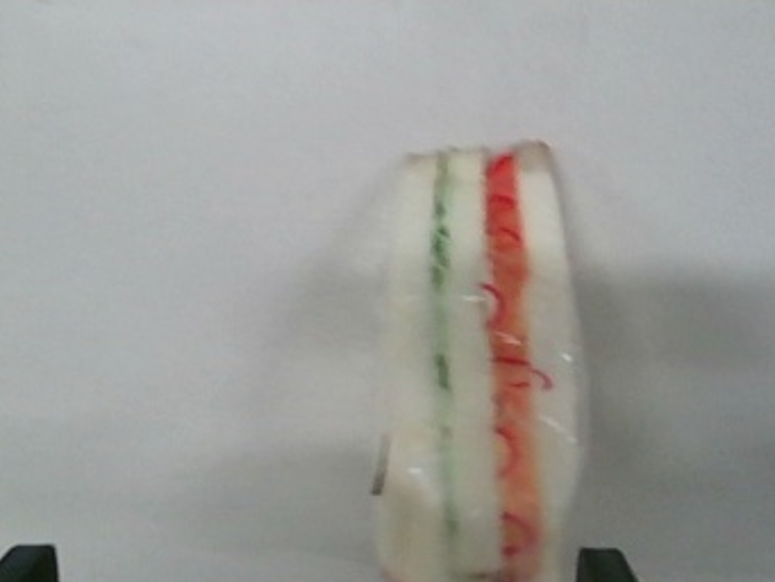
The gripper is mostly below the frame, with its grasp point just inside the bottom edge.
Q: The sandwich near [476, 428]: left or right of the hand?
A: Measured against the claw, the sandwich near [476, 428] lies right.
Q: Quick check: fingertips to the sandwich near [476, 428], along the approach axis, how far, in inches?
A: Looking down the gripper's axis, the fingertips are behind the sandwich near [476, 428] by 2.7 in.
